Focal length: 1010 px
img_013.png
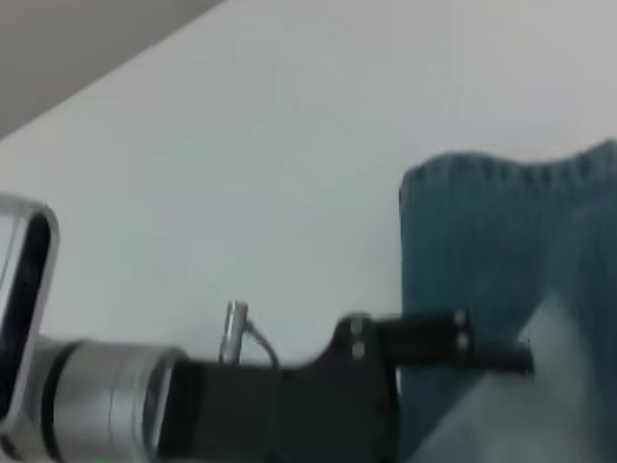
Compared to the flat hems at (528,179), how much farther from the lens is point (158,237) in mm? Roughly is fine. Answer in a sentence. Compared with the flat hems at (528,179), point (158,237) is farther from the lens by 140 millimetres.
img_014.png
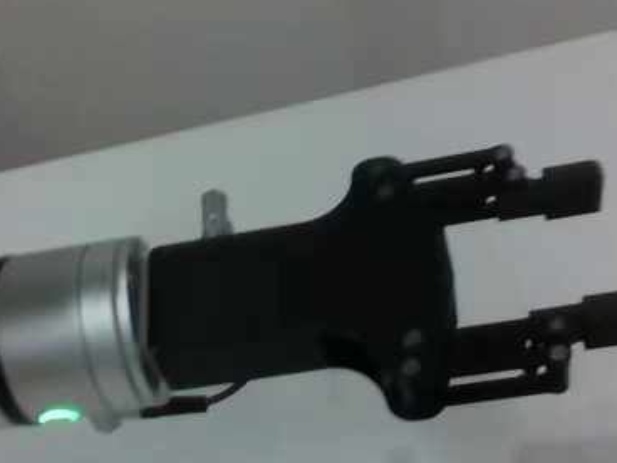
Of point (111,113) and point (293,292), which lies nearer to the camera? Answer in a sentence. Of point (111,113) and point (293,292), nearest the camera position is point (293,292).
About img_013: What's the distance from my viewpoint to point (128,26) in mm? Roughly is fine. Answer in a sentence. Judging by eye, point (128,26) is 1271 millimetres from the camera.
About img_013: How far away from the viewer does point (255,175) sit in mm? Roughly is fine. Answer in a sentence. Judging by eye, point (255,175) is 747 millimetres from the camera.
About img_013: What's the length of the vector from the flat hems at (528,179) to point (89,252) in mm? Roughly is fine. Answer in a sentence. The direct distance between the flat hems at (528,179) and point (89,252) works out to 334 millimetres.
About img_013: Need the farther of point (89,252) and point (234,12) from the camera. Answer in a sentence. Comparing how far point (89,252) and point (234,12) are from the camera, the farther is point (234,12).
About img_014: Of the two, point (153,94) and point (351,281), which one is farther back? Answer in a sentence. Between point (153,94) and point (351,281), the more distant from the lens is point (153,94).
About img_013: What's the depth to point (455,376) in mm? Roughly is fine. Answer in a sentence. In camera coordinates, point (455,376) has a depth of 529 millimetres.
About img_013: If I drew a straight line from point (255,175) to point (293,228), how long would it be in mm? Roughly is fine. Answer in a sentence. Going straight from point (255,175) to point (293,228) covers 80 millimetres.
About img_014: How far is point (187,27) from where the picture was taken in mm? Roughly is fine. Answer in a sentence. The estimated depth of point (187,27) from the camera is 908 millimetres.
